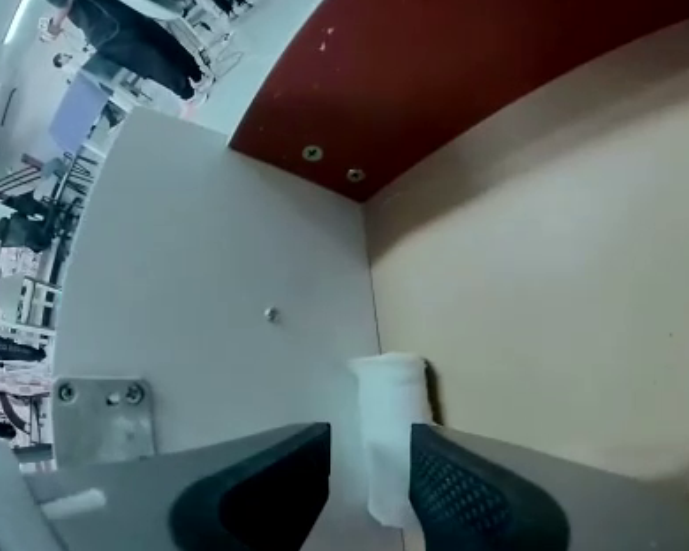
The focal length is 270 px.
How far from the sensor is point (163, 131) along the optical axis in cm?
11.6

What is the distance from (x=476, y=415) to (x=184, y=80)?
2151 mm

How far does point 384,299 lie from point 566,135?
0.416 ft

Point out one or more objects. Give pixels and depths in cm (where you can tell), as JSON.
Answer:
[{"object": "small white cylinder", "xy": [391, 394]}, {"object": "white side wall", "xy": [232, 295], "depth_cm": 11.6}, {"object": "pale drawer floor", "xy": [656, 246]}]

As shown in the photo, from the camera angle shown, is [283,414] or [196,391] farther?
[283,414]

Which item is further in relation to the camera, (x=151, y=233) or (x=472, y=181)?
(x=472, y=181)

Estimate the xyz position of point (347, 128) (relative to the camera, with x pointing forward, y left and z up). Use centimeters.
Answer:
(13.0, 0.0, 7.7)

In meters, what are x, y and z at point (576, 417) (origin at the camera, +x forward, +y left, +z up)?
(0.069, -0.085, -0.052)

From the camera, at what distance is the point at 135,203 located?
10.1 centimetres

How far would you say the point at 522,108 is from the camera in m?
0.103

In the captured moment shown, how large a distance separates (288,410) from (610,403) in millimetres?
137

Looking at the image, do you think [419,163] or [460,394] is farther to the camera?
[419,163]

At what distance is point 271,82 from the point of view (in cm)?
10.3

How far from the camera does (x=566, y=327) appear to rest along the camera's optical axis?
79 millimetres

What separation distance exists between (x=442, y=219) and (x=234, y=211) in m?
0.107

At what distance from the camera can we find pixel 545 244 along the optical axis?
91 mm

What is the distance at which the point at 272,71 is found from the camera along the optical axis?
9.9 cm

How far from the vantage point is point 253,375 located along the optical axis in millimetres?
121
